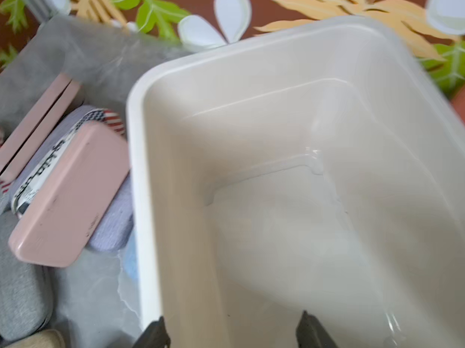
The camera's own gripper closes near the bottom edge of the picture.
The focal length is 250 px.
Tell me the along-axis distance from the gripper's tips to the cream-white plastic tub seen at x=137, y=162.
11.2cm.
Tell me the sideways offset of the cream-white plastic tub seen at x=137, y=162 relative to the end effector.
Left 6.7cm.
